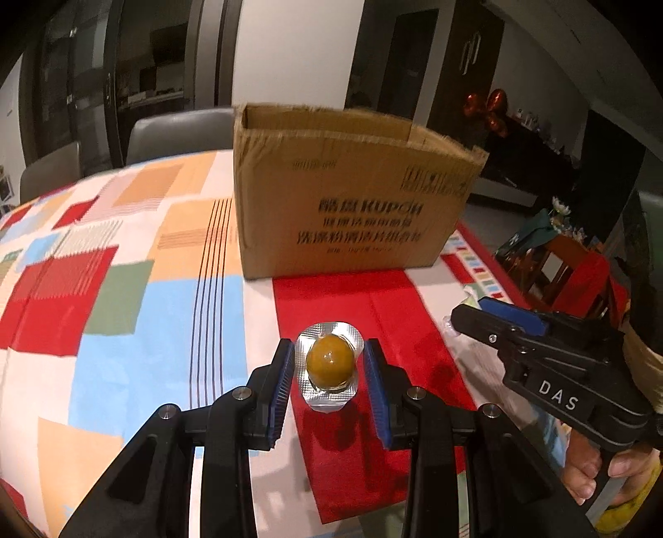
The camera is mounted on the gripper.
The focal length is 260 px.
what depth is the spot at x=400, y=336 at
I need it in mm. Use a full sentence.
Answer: From the lens, the spot at x=400, y=336 is about 233 millimeters away.
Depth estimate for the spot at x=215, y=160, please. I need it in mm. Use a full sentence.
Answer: The camera is separated from the spot at x=215, y=160 by 482 millimeters.
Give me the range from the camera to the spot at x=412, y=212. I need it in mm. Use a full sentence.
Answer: Looking through the camera, the spot at x=412, y=212 is about 233 millimeters away.
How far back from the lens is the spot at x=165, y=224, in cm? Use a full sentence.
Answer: The camera is separated from the spot at x=165, y=224 by 30 centimeters.
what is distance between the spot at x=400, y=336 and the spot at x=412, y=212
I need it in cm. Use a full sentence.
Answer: The distance from the spot at x=400, y=336 to the spot at x=412, y=212 is 12 centimeters.
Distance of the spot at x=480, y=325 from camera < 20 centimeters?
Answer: Yes
